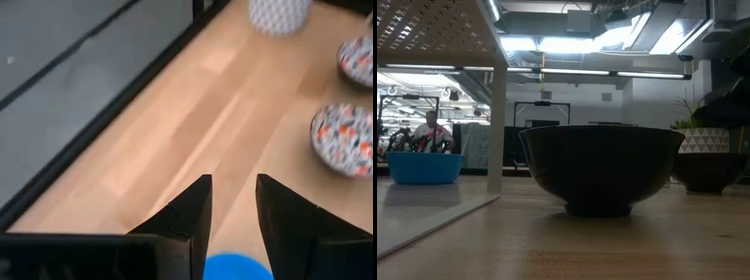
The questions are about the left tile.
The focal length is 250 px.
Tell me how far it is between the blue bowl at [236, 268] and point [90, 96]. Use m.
The distance is about 1.575m.
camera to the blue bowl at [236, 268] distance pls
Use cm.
Approximately 29.3cm.
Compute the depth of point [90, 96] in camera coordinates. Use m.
Somewhere near 1.656m.
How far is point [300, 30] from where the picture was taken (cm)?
The camera is 54.7cm from point [300, 30].
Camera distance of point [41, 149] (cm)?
The depth is 147.2cm.
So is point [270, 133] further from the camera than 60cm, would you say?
No
